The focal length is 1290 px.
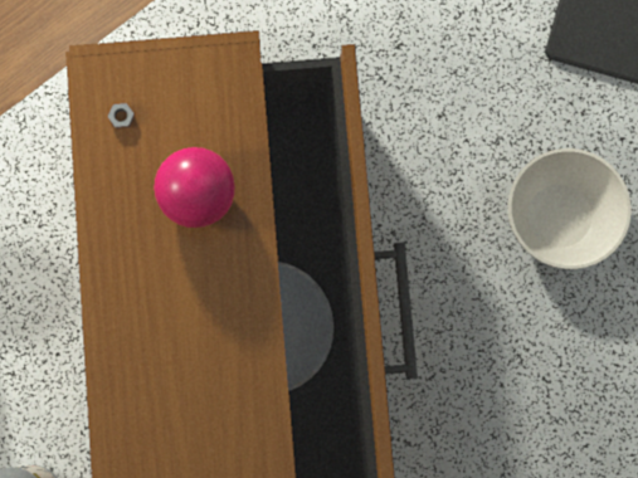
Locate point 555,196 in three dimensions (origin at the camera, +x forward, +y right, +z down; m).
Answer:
(1.283, 0.233, -0.041)

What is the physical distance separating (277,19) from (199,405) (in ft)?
1.432

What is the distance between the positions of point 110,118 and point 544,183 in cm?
44.4

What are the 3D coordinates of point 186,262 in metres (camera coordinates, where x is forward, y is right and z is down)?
(1.086, -0.112, 0.020)

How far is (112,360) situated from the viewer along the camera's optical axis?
42.17 inches

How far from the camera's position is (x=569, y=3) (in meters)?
1.305

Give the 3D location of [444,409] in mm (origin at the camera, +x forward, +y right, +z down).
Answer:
(1252, 122, 165)

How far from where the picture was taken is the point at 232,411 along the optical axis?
1.068m

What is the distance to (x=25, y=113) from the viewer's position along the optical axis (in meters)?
1.284

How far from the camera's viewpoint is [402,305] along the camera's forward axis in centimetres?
117.2

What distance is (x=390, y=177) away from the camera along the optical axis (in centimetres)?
128.5

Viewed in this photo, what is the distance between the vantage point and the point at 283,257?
1257mm

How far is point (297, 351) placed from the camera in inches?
48.68

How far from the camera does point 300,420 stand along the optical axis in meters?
1.233
